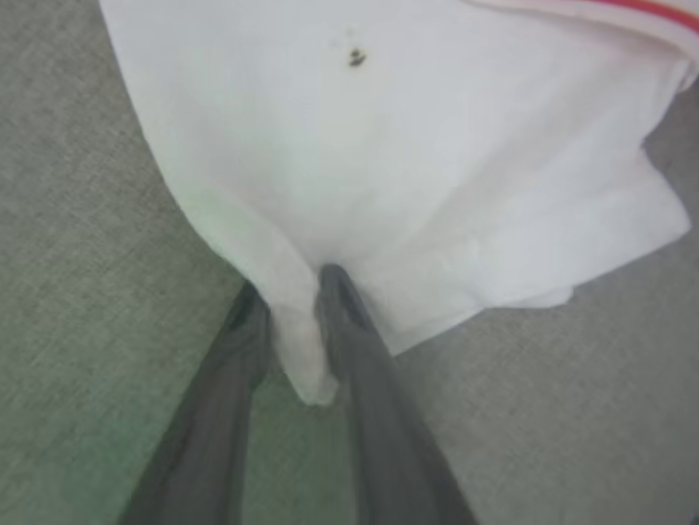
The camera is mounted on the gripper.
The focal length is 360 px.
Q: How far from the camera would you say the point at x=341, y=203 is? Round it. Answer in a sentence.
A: Seen from the camera, the point at x=341, y=203 lies at a depth of 9 centimetres.
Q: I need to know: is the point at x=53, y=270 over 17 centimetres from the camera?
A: no
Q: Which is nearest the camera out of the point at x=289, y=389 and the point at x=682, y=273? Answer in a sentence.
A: Between the point at x=289, y=389 and the point at x=682, y=273, the lens is nearest to the point at x=289, y=389.
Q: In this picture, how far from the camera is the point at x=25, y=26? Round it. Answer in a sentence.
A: The distance between the lens and the point at x=25, y=26 is 7 centimetres.
